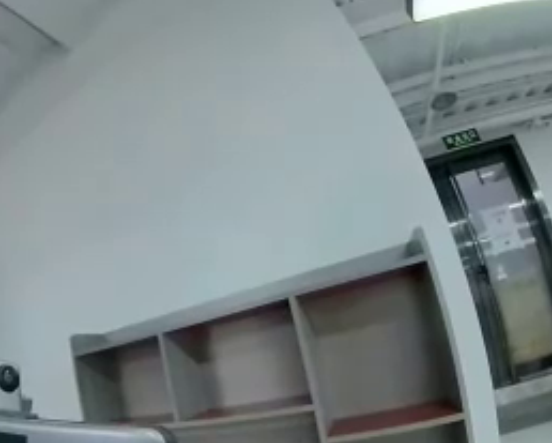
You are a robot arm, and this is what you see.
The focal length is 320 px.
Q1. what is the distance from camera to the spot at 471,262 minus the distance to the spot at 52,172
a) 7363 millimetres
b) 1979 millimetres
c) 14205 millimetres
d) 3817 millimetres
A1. b

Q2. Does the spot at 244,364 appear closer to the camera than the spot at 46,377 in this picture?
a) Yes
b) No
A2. a

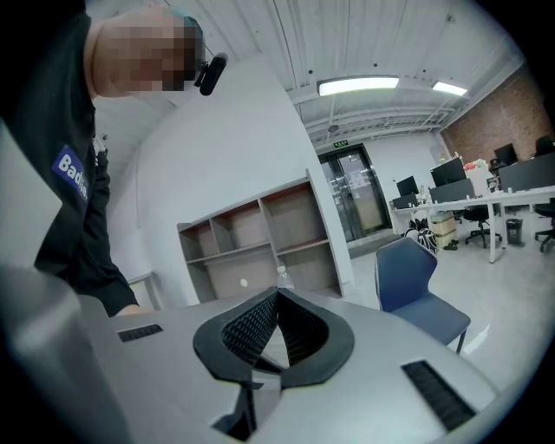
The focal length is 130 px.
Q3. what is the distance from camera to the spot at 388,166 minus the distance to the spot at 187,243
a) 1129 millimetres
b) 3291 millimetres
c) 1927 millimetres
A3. c

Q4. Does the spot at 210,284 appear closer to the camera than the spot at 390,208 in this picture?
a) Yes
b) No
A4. a

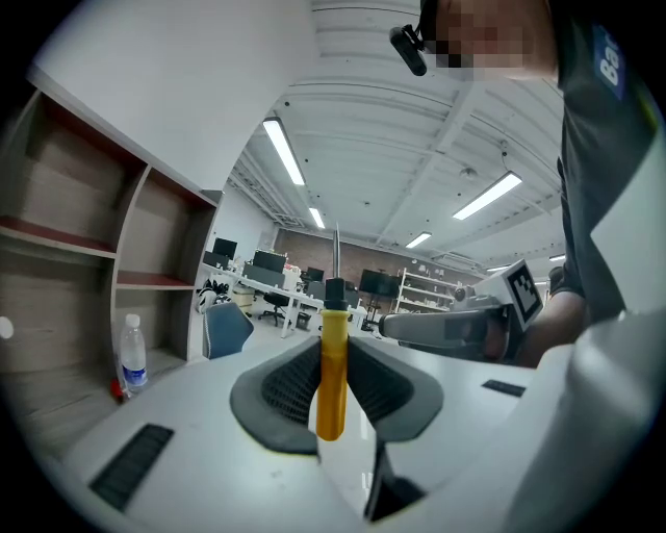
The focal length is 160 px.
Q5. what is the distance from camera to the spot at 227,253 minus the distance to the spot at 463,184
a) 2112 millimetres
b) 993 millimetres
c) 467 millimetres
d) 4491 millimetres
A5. b

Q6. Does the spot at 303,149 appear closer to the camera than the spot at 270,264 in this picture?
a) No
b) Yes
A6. b

